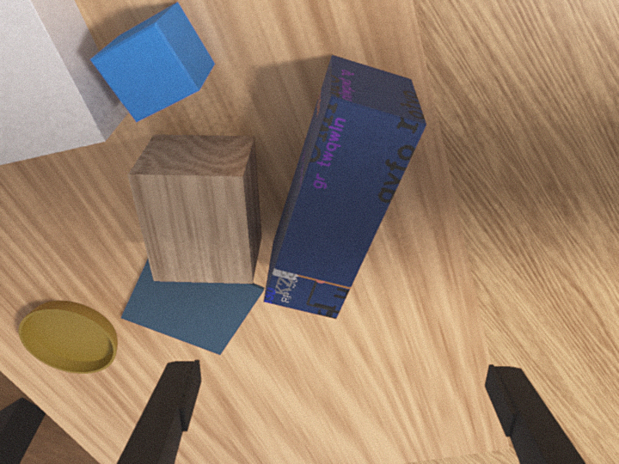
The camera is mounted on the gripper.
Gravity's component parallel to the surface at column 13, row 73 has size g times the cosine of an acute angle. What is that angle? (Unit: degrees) Around 90 degrees.
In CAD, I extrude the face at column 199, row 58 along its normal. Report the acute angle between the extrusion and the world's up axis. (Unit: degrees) Around 90 degrees.
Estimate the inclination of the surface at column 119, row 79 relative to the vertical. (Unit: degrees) Around 90 degrees.
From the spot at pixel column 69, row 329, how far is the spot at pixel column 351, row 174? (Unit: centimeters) Around 26.6 cm.
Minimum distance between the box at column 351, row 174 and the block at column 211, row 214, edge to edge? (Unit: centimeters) Around 0.8 cm.
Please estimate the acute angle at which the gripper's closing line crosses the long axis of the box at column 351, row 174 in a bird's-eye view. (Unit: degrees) Around 75 degrees.
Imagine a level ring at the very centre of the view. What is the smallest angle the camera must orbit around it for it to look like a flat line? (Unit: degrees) Around 53 degrees.
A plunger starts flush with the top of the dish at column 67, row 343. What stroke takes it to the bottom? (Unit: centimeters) Around 0.9 cm.
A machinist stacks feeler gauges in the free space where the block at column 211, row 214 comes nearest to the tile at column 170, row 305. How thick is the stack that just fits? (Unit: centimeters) Around 1.2 cm.
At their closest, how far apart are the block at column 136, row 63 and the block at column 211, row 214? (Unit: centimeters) Around 2.4 cm.
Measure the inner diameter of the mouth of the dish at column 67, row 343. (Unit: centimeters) Around 6.6 cm.
